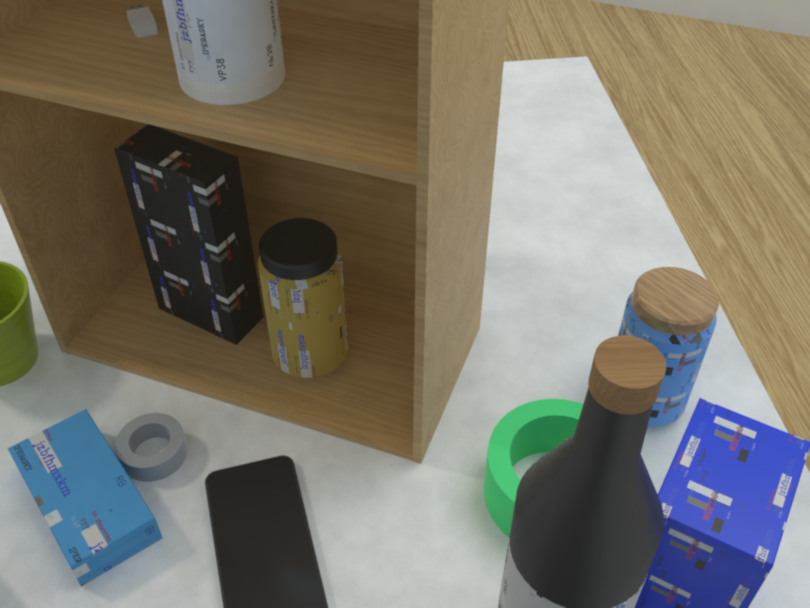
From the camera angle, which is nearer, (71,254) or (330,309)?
(330,309)

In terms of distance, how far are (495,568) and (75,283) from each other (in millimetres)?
427

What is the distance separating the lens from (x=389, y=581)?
62.4 centimetres

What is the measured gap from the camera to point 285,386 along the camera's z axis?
740 mm

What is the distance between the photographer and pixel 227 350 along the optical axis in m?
0.769

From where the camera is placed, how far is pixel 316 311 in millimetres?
688

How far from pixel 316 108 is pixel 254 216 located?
274mm

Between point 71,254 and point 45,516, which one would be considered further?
point 71,254

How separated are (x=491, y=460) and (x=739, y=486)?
0.188 meters

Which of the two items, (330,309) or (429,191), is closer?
(429,191)

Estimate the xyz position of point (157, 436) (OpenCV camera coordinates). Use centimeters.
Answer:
(-20.0, 10.7, 71.1)

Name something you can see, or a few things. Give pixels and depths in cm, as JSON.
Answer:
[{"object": "box", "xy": [85, 496], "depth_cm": 63.9}]

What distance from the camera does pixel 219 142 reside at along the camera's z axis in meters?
0.757

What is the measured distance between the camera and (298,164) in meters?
0.742

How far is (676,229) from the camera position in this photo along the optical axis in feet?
2.940

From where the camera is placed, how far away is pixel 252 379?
74.6 cm

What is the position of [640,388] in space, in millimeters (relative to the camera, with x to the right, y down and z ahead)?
(97, 35, 361)

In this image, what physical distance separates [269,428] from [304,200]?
200 millimetres
